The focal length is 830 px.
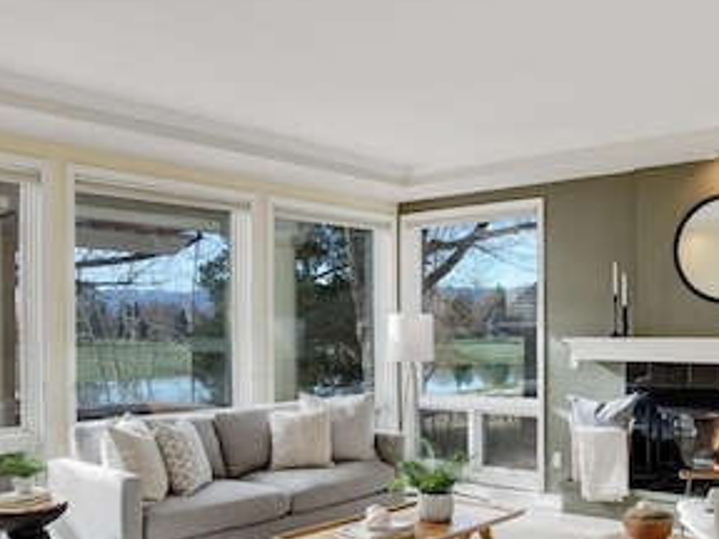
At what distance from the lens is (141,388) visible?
18.5 ft

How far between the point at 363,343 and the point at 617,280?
2332mm

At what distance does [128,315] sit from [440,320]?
280cm

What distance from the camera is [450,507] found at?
13.0ft

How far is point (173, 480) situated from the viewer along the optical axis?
4.55 m

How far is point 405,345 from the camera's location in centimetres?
638

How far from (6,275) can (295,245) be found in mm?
2316

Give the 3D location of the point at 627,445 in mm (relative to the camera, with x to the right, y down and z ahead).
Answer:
(1900, 1243, 5586)

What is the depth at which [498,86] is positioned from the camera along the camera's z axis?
4655 mm

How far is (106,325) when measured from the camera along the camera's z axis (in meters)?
5.51

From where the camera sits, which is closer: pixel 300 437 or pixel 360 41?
pixel 360 41

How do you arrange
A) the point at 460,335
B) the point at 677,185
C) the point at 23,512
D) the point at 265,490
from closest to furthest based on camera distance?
1. the point at 23,512
2. the point at 265,490
3. the point at 677,185
4. the point at 460,335

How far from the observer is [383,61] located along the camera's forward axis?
4263 millimetres

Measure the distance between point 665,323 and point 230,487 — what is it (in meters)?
3.25

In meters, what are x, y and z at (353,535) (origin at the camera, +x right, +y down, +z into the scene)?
(-0.03, 1.26, 3.80)

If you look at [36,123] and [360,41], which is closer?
[360,41]

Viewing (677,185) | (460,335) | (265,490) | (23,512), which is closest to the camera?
(23,512)

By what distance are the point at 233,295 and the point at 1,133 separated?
1.90m

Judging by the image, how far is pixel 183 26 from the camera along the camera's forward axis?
151 inches

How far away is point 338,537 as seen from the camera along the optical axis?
3.78 meters

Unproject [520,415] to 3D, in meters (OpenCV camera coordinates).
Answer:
(1.34, 1.21, 6.63)

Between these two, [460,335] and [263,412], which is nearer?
[263,412]

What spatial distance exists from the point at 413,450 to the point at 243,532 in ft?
8.25
